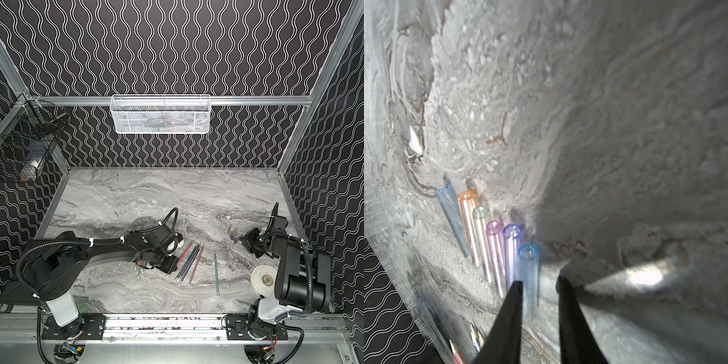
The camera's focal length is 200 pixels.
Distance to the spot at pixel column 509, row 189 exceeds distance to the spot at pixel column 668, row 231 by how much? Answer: About 3.9 centimeters
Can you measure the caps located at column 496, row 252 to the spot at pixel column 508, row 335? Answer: About 5.0 centimeters
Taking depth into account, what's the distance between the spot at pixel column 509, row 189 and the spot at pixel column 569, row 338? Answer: About 5.8 centimeters
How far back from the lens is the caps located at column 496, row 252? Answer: About 11.3 centimeters
